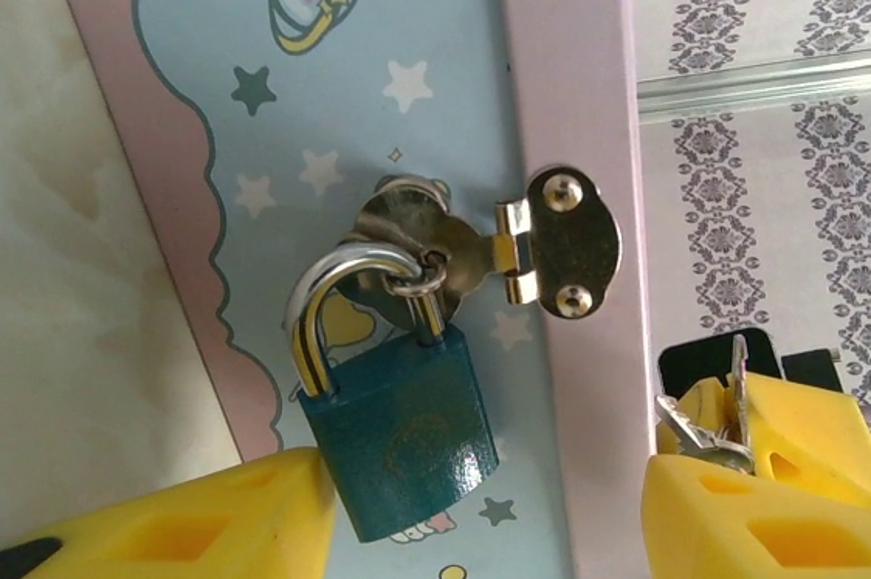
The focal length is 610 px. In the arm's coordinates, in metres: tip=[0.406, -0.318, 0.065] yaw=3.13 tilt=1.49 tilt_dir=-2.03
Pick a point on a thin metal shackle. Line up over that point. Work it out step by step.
Thin metal shackle: at (354, 257)
Spot straight below the gripper: (480, 481)
Error right in the picture: about -0.034 m
Error up in the picture: about 0.019 m
Picture right, in the arm's axes = (cos(yaw), sin(yaw)) = (cos(3.13), sin(3.13)) = (-1.000, 0.012)
Picture up, in the arm's axes = (-sin(yaw), cos(yaw)) = (-0.012, -1.000)
Move = error right * picture right + error up * picture up = -0.034 * (-1.000, 0.012) + 0.019 * (-0.012, -1.000) = (0.034, -0.019) m
New position = tip + move = (0.406, -0.318) + (0.034, -0.019) = (0.440, -0.337) m
Distance to move = sqrt(0.034^2 + (-0.019)^2) = 0.039 m
Lined up already (within 0.02 m)? 0.039 >= 0.02, so no
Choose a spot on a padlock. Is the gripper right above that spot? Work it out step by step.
Padlock: at (397, 420)
Spot straight below the gripper: (480, 481)
Error right in the picture: about -0.016 m
Error up in the picture: about 0.004 m
Picture right, in the arm's axes = (cos(yaw), sin(yaw)) = (cos(3.13), sin(3.13)) = (-1.000, 0.012)
Picture up, in the arm's axes = (-sin(yaw), cos(yaw)) = (-0.012, -1.000)
Move = error right * picture right + error up * picture up = -0.016 * (-1.000, 0.012) + 0.004 * (-0.012, -1.000) = (0.016, -0.004) m
New position = tip + move = (0.406, -0.318) + (0.016, -0.004) = (0.422, -0.322) m
Distance to move = sqrt(0.016^2 + (-0.004)^2) = 0.016 m
Lined up (within 0.02 m)? 0.016 < 0.02, so yes
